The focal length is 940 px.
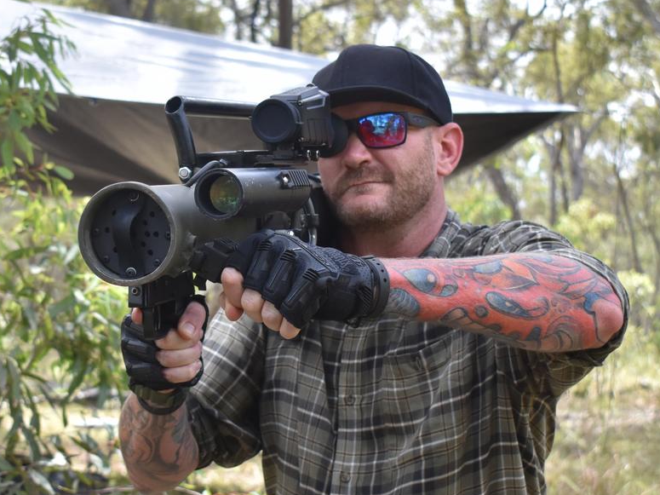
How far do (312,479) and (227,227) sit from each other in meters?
0.81

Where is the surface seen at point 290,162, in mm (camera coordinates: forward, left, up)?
(1701, 71, 155)

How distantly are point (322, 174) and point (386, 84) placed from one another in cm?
24

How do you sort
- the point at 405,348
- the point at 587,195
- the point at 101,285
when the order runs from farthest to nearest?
1. the point at 587,195
2. the point at 101,285
3. the point at 405,348

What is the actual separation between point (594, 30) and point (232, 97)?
12101mm

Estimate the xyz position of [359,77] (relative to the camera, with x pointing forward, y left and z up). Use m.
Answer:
(2.02, -0.06, 0.37)

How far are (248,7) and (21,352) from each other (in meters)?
14.6

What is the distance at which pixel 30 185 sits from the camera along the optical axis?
14.2 ft

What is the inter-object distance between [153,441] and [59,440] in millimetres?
2167

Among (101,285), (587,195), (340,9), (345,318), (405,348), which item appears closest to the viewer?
(345,318)

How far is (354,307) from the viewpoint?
1.47 meters

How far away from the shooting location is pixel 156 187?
1439mm

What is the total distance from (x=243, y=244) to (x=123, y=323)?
388mm

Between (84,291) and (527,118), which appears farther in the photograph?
(527,118)

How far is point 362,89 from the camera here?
201 cm

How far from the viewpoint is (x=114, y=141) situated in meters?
4.70

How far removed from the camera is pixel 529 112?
5.43m

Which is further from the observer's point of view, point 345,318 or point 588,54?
point 588,54

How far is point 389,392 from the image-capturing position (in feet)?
6.64

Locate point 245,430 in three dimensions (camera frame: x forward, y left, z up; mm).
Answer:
(2199, 197, -427)

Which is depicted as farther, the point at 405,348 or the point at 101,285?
the point at 101,285

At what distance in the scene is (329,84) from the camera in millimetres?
2055

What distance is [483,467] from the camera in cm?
200
